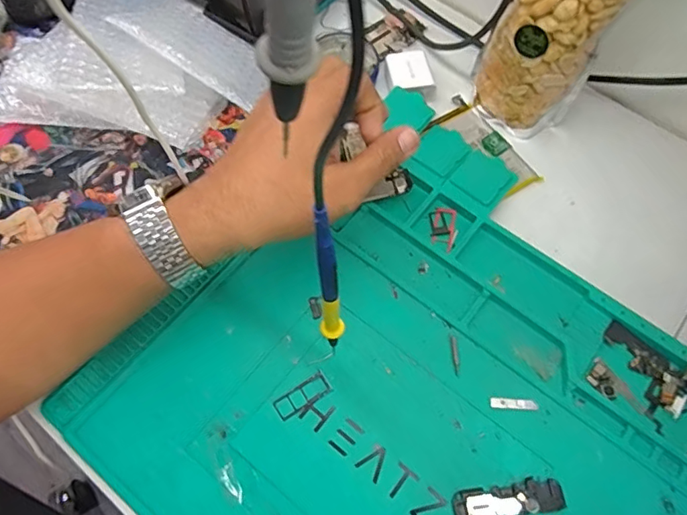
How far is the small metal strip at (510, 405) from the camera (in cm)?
34.2
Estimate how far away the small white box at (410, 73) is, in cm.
44.6
